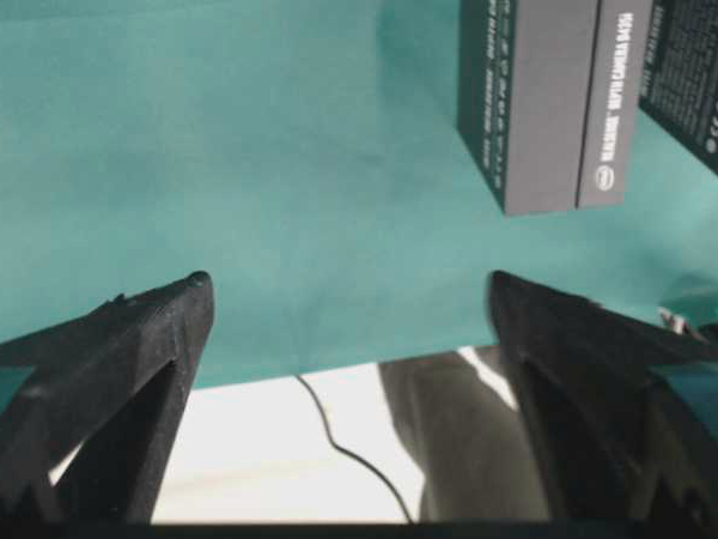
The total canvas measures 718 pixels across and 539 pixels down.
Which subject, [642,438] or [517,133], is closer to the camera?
[642,438]

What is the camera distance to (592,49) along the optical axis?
0.942 feet

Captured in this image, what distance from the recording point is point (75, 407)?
11.0cm

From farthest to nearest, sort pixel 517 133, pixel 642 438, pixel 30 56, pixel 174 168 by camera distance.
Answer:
pixel 174 168, pixel 30 56, pixel 517 133, pixel 642 438

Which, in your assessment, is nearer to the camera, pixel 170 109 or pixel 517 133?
pixel 517 133

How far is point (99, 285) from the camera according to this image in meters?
0.413

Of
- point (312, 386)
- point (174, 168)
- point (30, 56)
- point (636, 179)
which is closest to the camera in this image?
point (30, 56)

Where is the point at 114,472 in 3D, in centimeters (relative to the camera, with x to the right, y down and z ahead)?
(-4.2, 3.5, 13.0)

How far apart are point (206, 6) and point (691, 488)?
0.312m

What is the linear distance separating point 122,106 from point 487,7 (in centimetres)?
17.4

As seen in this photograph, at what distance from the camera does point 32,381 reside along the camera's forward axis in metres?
0.102

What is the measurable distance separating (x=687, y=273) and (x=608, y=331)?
15.27 inches

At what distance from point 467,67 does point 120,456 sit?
0.278m

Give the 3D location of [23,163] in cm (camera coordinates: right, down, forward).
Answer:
(-16.4, -5.2, 36.8)

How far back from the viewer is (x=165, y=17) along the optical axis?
0.341 meters

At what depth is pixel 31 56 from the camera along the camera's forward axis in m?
0.341

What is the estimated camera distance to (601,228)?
44.4cm

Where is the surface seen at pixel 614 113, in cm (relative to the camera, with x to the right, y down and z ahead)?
(10.1, -6.2, 30.2)

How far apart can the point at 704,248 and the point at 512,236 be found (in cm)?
12.4

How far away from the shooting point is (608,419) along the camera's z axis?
4.30 inches

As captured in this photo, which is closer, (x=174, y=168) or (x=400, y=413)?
(x=174, y=168)

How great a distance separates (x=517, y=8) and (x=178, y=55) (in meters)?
0.160

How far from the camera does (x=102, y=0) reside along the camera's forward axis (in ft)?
1.091
